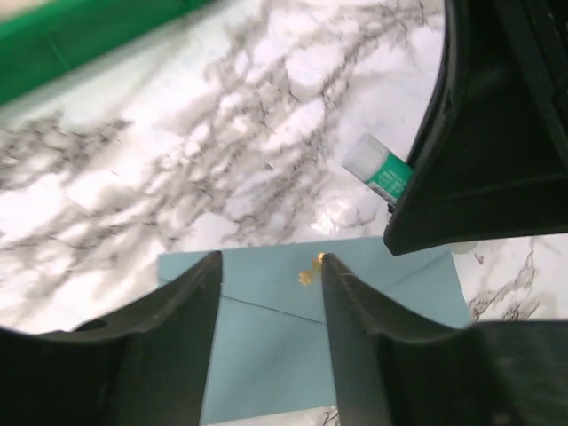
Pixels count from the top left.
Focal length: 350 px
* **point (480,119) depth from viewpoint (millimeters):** 119
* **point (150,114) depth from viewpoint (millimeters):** 287
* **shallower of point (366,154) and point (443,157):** point (443,157)
